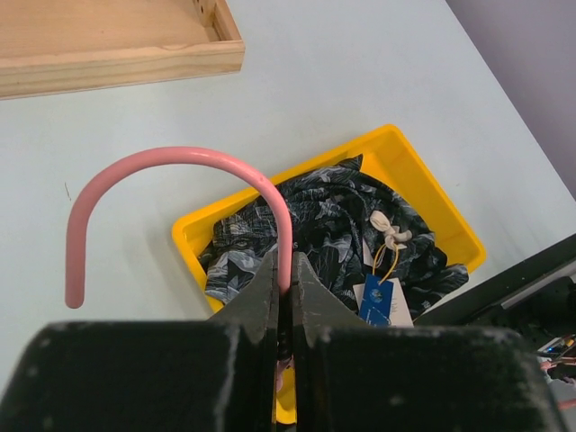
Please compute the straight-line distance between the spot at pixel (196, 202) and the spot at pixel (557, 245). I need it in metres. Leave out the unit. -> 0.656
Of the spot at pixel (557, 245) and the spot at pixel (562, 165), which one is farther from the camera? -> spot at pixel (562, 165)
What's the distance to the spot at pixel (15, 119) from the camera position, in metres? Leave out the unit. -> 0.441
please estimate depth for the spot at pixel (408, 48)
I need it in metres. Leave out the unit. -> 0.725
